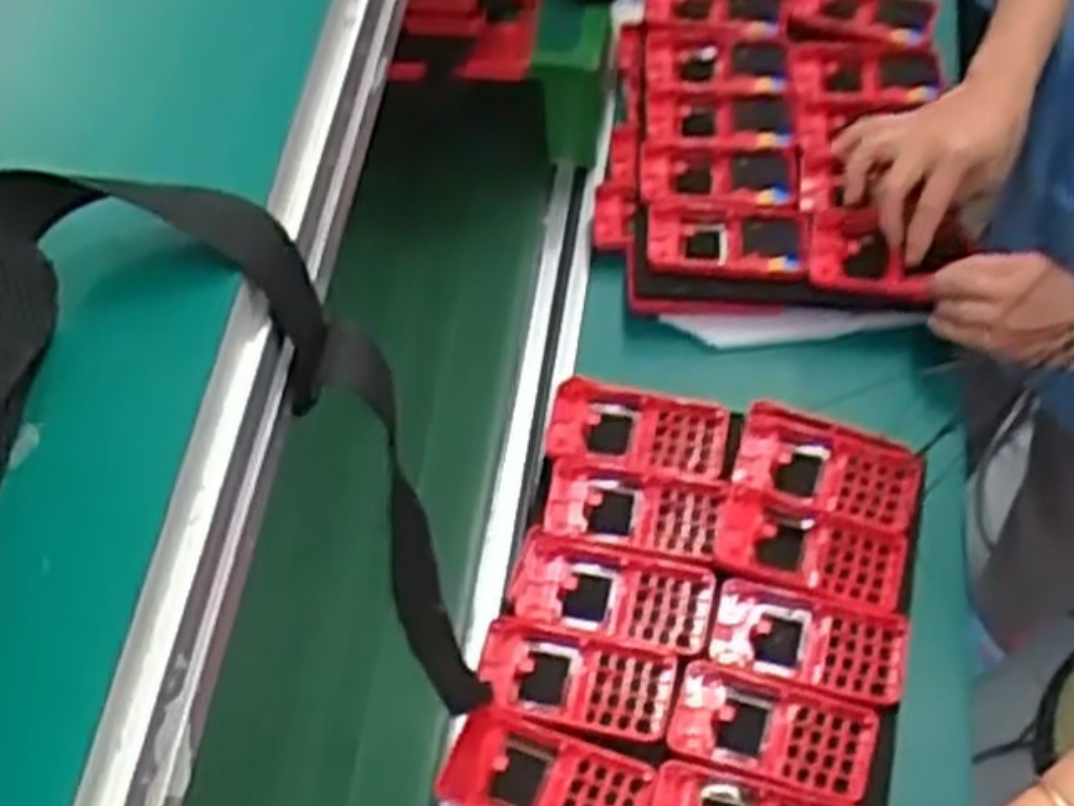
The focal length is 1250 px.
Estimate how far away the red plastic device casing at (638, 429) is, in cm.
87.9
